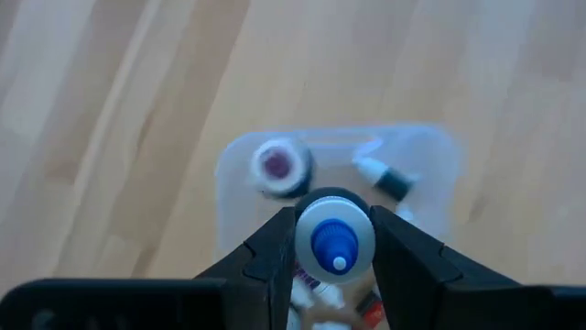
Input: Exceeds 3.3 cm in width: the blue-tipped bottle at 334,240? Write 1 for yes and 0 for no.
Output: 0
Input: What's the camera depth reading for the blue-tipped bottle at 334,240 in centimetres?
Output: Roughly 8.5 cm from the viewpoint.
